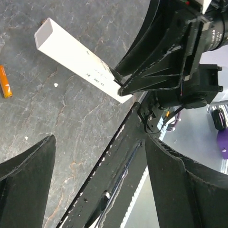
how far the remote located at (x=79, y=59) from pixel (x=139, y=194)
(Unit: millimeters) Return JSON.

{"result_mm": 332}

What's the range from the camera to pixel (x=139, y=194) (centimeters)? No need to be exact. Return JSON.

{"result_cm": 44}

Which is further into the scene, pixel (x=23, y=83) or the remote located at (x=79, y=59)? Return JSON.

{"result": "pixel (x=23, y=83)"}

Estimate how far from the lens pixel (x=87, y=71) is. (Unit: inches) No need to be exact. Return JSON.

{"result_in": 9}

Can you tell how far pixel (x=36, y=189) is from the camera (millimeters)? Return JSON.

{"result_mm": 104}

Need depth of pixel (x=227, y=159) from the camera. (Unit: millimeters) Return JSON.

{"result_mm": 884}

